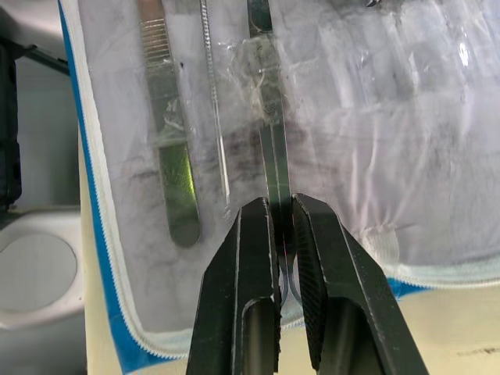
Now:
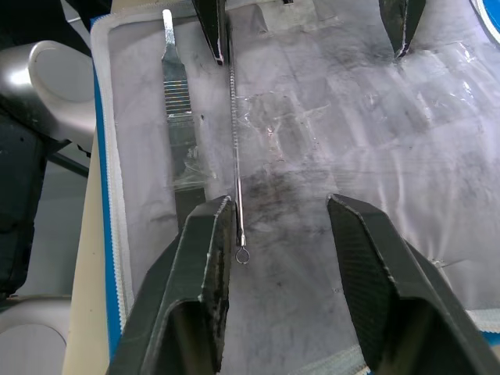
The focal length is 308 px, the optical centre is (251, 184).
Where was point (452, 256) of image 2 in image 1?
[405, 220]
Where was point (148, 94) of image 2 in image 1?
[123, 33]
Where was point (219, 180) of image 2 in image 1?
[198, 136]
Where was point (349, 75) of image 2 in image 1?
[343, 24]
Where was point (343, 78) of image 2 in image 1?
[336, 27]
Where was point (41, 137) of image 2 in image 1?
[3, 43]
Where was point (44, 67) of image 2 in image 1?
out of view
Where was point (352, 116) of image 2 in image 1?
[339, 75]
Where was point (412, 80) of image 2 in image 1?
[408, 37]
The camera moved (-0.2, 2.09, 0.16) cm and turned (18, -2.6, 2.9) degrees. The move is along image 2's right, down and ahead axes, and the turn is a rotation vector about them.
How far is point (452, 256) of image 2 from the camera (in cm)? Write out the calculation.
In image 1: (405, 220)
Lens distortion: small
With the camera's turn undone = (405, 220) rotated by (-18, 2.6, -2.9) degrees = (442, 318)
Parallax in y = 318 - 256 = 62 px
Pixels from centre = 318 - 184 = 134 px
Depth = (focal length * move down - pixels from centre * move ahead) / parallax = (308 * 2.09 - 134 * 0.16) / 62 = (643.72 - 21.44) / 62 = 622.28 / 62 = 10.0 cm
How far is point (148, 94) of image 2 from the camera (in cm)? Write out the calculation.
In image 1: (123, 33)
Lens distortion: small
With the camera's turn undone = (123, 33) rotated by (-18, 2.6, -2.9) degrees = (145, 147)
Parallax in y = 147 - 94 = 53 px
Pixels from centre = 147 - 184 = -37 px
Depth = (focal length * move down - pixels from centre * move ahead) / parallax = (308 * 2.09 - (-37) * 0.16) / 53 = (643.72 - (-5.92)) / 53 = 649.64 / 53 = 12.3 cm
